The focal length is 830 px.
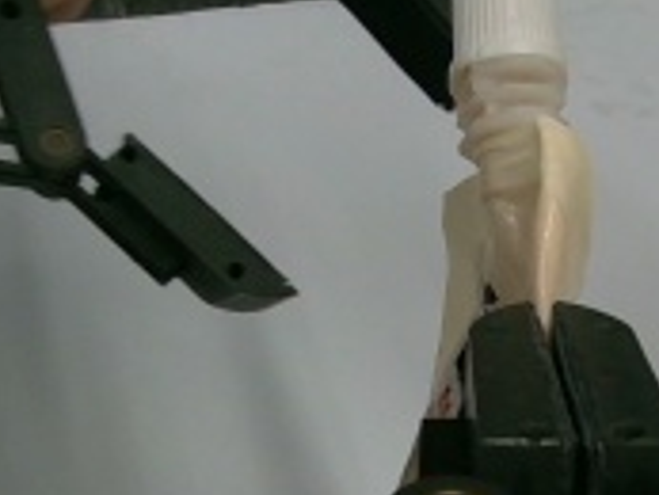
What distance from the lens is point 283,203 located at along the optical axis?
37.9 centimetres

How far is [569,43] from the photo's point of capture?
0.45 meters

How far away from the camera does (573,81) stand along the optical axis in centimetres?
43.1

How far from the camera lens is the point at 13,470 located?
0.30 metres

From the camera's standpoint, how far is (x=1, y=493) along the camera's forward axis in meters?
0.29

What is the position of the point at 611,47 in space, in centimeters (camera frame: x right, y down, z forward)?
(15.7, -11.1, 45.0)

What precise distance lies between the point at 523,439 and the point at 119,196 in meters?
0.11

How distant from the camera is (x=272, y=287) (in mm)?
162

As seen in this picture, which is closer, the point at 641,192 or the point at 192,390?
the point at 192,390

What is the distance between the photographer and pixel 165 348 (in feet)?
1.08

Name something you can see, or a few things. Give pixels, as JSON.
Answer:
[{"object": "pouch", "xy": [523, 207]}]

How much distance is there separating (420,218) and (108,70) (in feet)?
0.59

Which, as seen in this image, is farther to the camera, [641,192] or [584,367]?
[641,192]

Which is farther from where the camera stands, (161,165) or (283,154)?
(283,154)

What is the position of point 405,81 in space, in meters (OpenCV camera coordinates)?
(0.041, -0.085, 0.432)

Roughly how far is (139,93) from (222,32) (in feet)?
0.20

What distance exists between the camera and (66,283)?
35.4 centimetres

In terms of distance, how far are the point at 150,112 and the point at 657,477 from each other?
377mm
